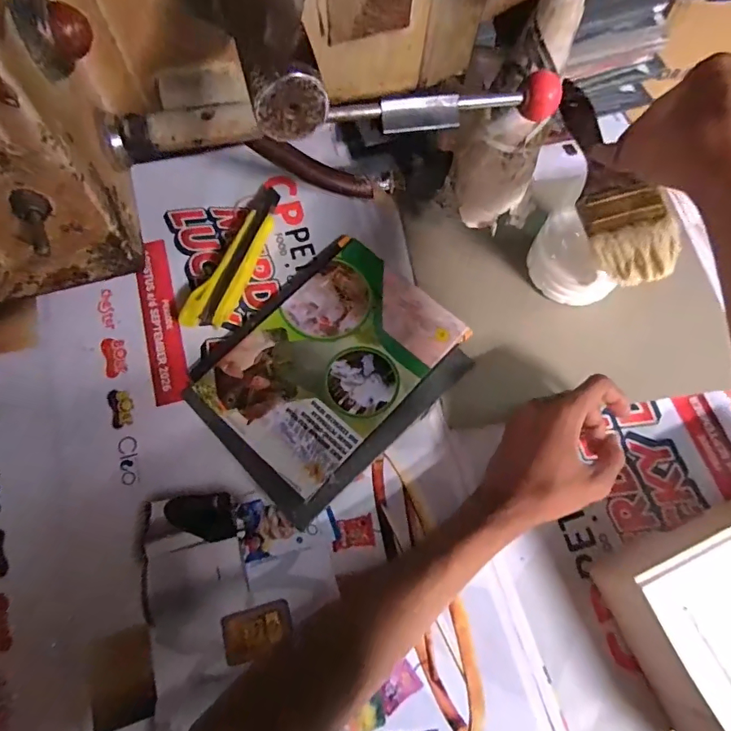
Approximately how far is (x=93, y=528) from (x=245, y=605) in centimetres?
14.0

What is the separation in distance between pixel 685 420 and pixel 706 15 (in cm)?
131.1

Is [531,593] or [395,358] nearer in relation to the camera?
[531,593]

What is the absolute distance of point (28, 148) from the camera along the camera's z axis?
0.184m

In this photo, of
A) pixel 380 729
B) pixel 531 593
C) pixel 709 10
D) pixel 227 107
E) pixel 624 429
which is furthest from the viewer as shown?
pixel 709 10

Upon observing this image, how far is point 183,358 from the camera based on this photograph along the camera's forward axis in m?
0.441

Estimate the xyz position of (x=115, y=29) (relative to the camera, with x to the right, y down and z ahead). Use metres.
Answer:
(-0.124, -0.166, 0.240)

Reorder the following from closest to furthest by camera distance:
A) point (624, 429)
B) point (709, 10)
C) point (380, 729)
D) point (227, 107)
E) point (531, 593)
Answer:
point (227, 107) < point (380, 729) < point (531, 593) < point (624, 429) < point (709, 10)

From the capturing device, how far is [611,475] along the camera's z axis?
36.8 centimetres

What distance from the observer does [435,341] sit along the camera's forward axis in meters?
0.449

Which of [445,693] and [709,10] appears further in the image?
[709,10]

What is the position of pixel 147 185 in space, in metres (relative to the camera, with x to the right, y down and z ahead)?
(-0.216, -0.179, 0.479)

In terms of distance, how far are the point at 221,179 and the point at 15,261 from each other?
341 millimetres

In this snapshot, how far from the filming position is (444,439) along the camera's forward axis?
1.395ft

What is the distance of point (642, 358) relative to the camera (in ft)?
1.585

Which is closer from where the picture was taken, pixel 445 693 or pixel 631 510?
pixel 445 693

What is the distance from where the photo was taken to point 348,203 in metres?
0.506

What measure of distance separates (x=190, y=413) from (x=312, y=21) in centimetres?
30.0

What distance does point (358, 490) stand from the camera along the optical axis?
40.0cm

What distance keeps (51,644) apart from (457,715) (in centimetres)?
30.7

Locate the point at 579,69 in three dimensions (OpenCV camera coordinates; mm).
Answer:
(224, -311, 523)

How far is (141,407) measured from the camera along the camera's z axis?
1.385 feet

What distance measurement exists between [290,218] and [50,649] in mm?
424
